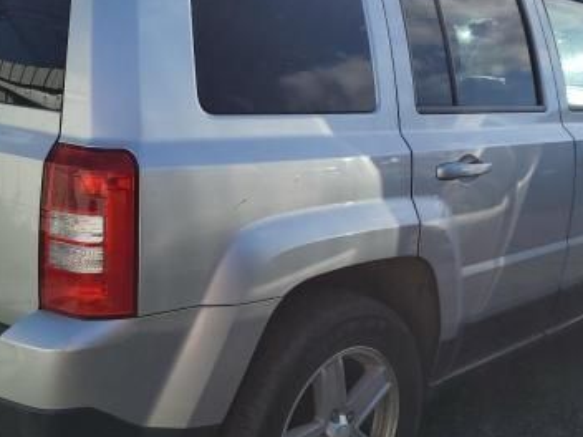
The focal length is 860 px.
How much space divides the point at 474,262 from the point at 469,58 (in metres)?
0.71

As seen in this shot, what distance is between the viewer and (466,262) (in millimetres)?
2887

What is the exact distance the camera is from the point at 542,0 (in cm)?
346

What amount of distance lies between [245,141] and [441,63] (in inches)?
38.4

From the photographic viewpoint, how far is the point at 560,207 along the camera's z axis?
3.33m

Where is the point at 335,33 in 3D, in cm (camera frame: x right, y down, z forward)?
(13, -54, 252)

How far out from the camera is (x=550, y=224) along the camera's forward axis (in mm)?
3287

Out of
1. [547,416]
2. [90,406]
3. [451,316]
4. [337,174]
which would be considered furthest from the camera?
[547,416]

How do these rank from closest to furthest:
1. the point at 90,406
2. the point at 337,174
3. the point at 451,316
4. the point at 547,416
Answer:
the point at 90,406 → the point at 337,174 → the point at 451,316 → the point at 547,416

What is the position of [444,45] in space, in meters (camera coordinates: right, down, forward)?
(0.51, -0.58, 2.90)

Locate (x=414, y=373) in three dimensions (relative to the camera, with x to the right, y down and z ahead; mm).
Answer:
(403, 506, 2806)

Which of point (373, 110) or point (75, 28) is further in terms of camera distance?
point (373, 110)

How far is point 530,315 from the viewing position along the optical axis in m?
3.37

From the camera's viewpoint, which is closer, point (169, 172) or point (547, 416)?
point (169, 172)

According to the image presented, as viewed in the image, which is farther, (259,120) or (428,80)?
(428,80)

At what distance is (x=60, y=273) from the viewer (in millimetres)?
2011

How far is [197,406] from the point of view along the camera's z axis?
7.06ft

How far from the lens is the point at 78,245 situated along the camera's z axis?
1988mm

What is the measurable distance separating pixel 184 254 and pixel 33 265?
1.19ft

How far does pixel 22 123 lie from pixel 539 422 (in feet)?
8.51

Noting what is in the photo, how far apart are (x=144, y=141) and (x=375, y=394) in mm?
1180

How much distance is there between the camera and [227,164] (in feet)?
6.97

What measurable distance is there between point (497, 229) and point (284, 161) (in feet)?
3.47
